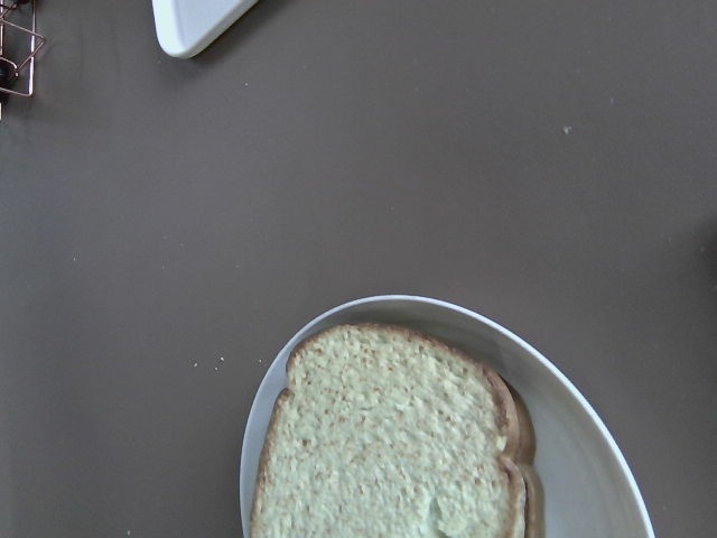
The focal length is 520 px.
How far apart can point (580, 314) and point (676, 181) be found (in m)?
0.062

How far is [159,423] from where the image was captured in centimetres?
38.2

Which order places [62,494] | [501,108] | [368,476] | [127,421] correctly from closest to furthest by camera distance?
1. [368,476]
2. [501,108]
3. [127,421]
4. [62,494]

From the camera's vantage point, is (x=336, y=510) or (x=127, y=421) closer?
(x=336, y=510)

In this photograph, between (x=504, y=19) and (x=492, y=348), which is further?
(x=504, y=19)

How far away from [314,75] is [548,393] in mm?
218

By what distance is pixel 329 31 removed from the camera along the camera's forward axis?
30.1 cm

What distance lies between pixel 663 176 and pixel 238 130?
252mm

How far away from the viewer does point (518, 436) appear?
19.8cm

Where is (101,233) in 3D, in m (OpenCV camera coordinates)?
(-0.222, -0.029, 0.444)

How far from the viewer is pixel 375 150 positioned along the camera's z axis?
27.7 cm

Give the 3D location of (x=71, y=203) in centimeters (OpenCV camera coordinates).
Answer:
(-26.8, -5.9, 48.0)

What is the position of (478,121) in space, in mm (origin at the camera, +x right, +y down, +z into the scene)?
(56, -68, 243)

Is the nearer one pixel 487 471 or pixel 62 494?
pixel 487 471

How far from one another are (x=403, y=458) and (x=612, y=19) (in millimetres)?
196

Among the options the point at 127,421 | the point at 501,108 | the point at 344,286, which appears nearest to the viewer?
the point at 501,108

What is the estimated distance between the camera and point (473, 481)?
19.1 centimetres

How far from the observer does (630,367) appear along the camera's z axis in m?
0.201

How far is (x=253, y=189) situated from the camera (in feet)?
1.092

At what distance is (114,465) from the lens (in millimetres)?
414

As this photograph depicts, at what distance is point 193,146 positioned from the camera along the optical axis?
0.373m

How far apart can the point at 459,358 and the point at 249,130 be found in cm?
21.6

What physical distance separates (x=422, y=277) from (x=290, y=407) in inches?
3.49
